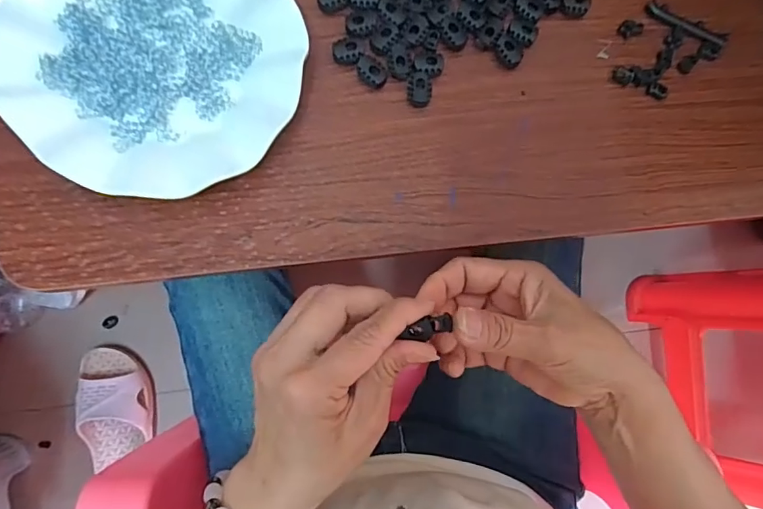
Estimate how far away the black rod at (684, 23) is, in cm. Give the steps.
Endpoints: (644, 5), (725, 44)
True span ≈ 7.0 cm
Span in the image = √((725 − 644)² + (44 − 5)²) = 90 px
Focal length ≈ 480 px
Distance from the camera = focal length × true span ÷ span in the image = 480 × 7.0 ÷ 90 = 37.3 cm
